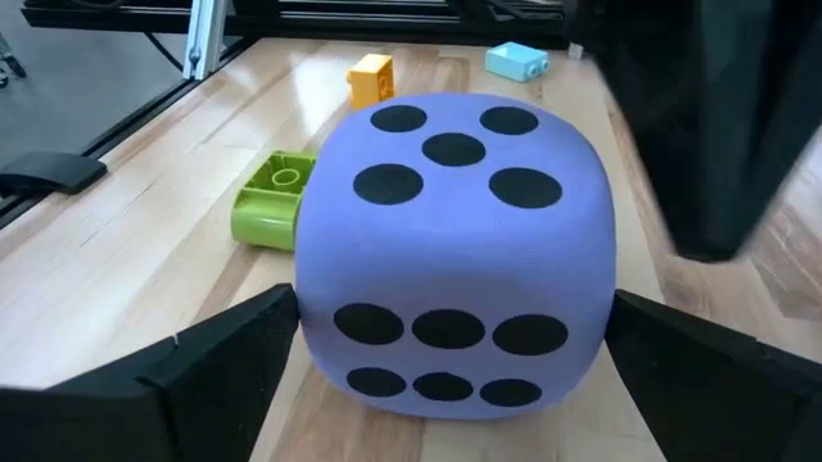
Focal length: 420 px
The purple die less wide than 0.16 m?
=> yep
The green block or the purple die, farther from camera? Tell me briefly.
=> The green block.
